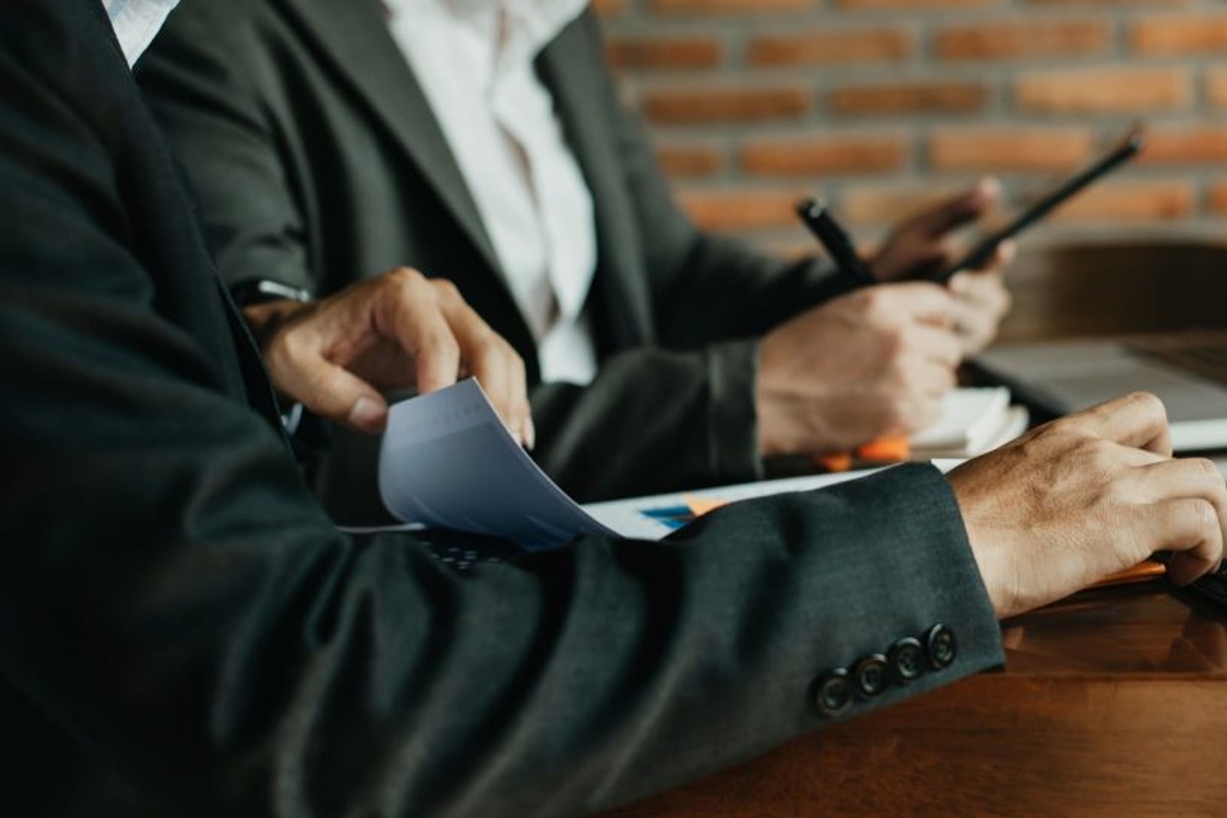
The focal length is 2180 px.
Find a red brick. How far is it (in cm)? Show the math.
Pixel: (1023, 38)
Endpoints: (937, 44), (1110, 33)
Size in the image = sqrt((1110 - 937)**2 + (44 - 33)**2) = 173 px
Physical size ~ 20.7 cm
Depth = focal length * physical size / size in the image = 2180 * 20.7 / 173 = 260.8 cm
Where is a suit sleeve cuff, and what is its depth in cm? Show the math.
Pixel: (733, 409)
Endpoints: (731, 342), (734, 477)
Size in the image = sqrt((734 - 731)**2 + (477 - 342)**2) = 135 px
Physical size ~ 9.4 cm
Depth = focal length * physical size / size in the image = 2180 * 9.4 / 135 = 151.8 cm
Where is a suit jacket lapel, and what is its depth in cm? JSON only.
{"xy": [366, 62], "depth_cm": 181.4}
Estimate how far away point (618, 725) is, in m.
1.117
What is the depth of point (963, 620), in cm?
116.7
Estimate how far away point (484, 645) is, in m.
1.120
